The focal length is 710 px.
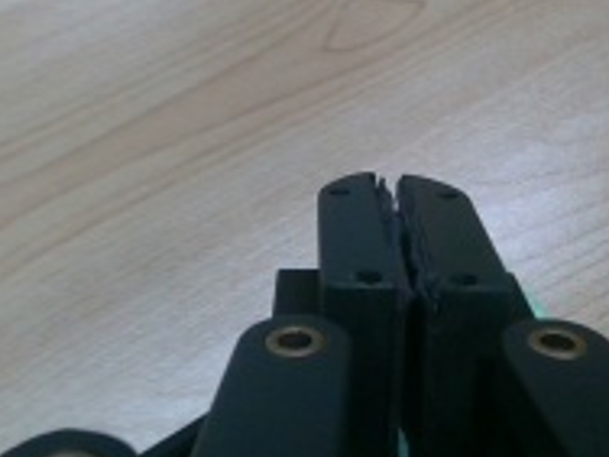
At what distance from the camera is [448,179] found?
163 millimetres

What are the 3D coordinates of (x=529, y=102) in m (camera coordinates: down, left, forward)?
(-0.031, -0.056, 0.173)

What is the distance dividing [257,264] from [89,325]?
1.43 inches

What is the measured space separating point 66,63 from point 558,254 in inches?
4.87

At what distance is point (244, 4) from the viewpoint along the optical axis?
0.182 meters

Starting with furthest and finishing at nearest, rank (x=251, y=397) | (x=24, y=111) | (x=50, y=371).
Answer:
(x=24, y=111)
(x=50, y=371)
(x=251, y=397)

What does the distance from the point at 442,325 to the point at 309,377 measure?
20 mm

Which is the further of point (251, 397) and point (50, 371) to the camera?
point (50, 371)

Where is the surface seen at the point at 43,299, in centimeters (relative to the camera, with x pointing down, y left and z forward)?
(1.5, 5.3, 14.6)

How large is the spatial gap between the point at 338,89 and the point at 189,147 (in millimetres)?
39

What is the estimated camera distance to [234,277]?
0.492 ft

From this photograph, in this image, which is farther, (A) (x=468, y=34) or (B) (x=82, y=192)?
(A) (x=468, y=34)

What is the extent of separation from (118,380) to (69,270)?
1.03 inches

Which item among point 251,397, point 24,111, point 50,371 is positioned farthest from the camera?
point 24,111

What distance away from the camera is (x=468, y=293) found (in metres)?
0.084

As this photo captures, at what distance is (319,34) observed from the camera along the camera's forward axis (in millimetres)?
179

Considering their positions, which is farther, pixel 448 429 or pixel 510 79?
pixel 510 79

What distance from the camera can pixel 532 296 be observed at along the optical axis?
15.0 cm

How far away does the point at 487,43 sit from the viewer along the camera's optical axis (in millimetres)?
181

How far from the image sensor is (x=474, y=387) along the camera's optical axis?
85mm

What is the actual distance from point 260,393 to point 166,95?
0.372ft

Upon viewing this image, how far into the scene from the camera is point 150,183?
15.9cm

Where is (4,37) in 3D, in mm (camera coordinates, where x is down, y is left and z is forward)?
(-46, 72, 174)
